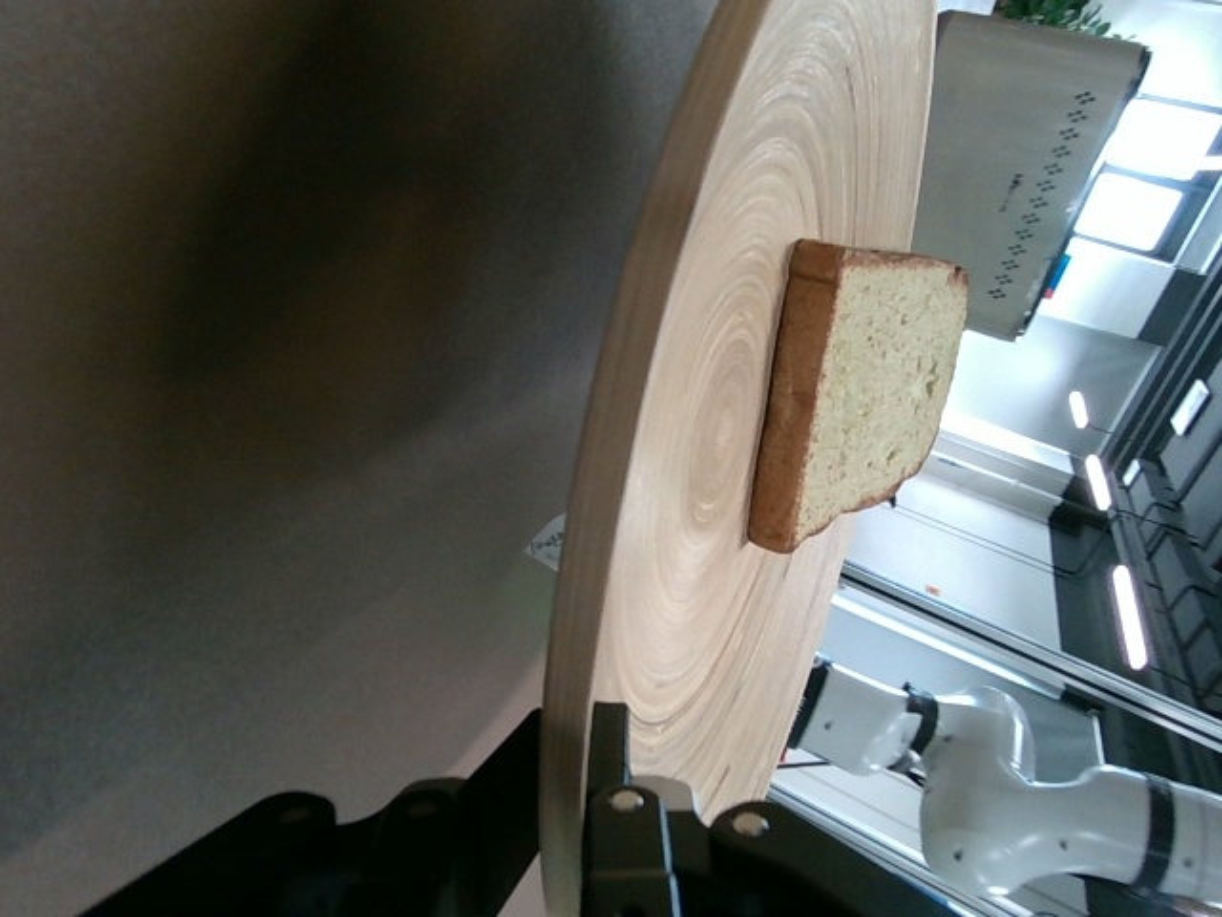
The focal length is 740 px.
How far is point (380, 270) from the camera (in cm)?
16.0
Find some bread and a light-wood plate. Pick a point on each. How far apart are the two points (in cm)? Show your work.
Bread: pixel (871, 319), depth ≈ 21.9 cm
Light-wood plate: pixel (795, 142), depth ≈ 18.0 cm
Difference across the image ≈ 4.8 cm
Depth difference = 21.9 − 18.0 = 3.9 cm
Distance = √(difference across the image² + depth difference²) = √(4.8² + 3.9²) = 6.2 cm
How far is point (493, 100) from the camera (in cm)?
17.3
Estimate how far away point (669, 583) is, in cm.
18.5
